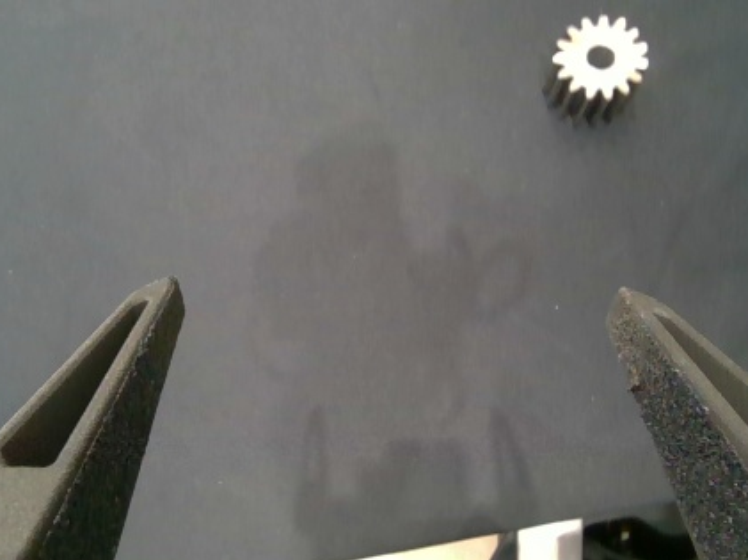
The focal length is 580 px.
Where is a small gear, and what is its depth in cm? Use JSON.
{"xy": [603, 54], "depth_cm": 32.4}
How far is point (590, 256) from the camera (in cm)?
33.1
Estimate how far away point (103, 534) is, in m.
0.083
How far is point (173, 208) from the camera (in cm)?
36.2
